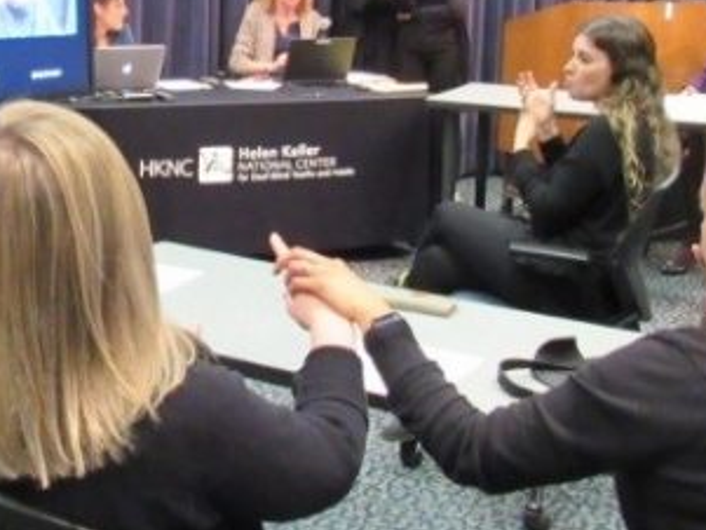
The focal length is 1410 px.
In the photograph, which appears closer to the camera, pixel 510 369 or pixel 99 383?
pixel 99 383

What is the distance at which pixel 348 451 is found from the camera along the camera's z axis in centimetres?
155

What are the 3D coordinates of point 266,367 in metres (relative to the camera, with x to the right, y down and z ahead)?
(-0.13, 0.15, 2.13)

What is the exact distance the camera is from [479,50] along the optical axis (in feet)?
25.8

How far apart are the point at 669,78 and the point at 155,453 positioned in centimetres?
594

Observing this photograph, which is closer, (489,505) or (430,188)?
(489,505)

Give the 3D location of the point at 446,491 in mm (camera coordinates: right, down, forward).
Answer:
(210, 522, 3364)

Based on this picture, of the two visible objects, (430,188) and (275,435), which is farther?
(430,188)

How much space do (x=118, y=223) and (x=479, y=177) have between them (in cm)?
440

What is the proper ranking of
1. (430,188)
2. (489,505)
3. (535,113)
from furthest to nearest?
(430,188) → (535,113) → (489,505)

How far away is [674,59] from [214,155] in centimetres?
289

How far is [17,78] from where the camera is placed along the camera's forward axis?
3926 mm

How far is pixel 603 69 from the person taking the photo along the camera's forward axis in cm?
357

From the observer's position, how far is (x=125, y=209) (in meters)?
1.40

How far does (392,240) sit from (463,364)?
3292 millimetres

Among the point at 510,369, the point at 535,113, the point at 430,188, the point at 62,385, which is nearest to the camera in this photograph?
the point at 62,385

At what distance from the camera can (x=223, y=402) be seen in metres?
1.42

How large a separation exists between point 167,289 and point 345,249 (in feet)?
9.52

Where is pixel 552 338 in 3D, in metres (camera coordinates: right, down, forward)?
(0.31, 0.12, 2.32)

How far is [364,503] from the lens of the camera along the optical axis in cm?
326

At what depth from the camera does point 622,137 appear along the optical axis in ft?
11.4

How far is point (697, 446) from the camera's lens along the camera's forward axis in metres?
1.52

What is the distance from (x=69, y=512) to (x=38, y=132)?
38cm
